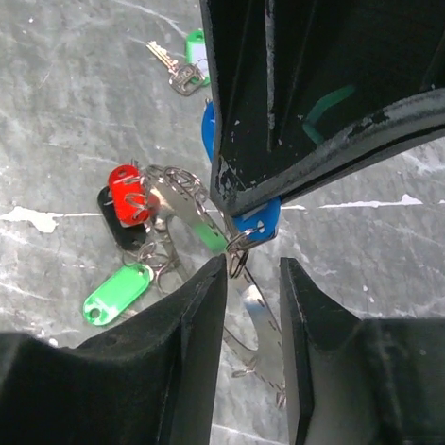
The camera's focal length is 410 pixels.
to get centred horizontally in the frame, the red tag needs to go right.
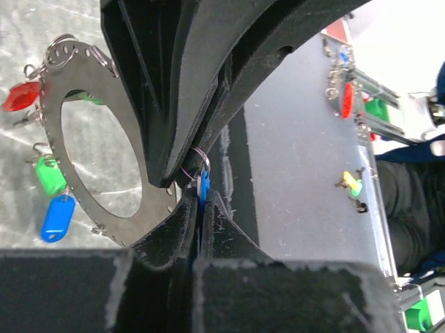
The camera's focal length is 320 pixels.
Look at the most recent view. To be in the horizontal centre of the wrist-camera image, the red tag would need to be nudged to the left.
